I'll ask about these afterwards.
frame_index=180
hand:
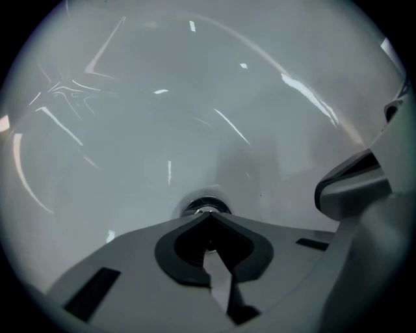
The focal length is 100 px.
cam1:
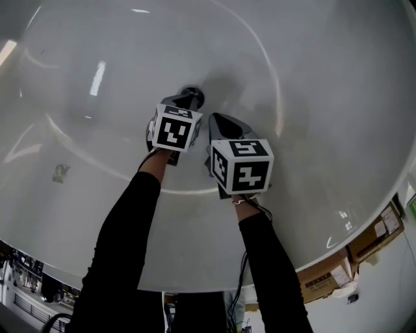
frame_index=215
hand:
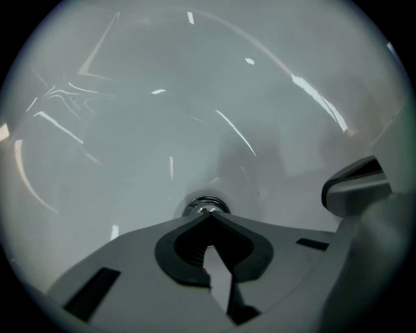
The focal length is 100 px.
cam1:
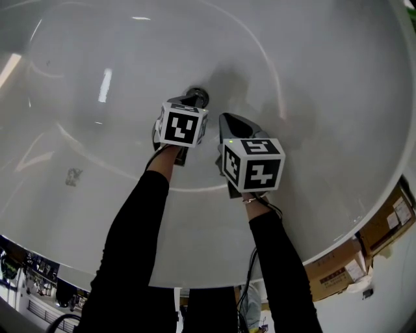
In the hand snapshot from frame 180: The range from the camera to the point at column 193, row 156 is 0.131m.
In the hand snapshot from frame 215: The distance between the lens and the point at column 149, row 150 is 0.126m.
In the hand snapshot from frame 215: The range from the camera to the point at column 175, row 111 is 0.127m.
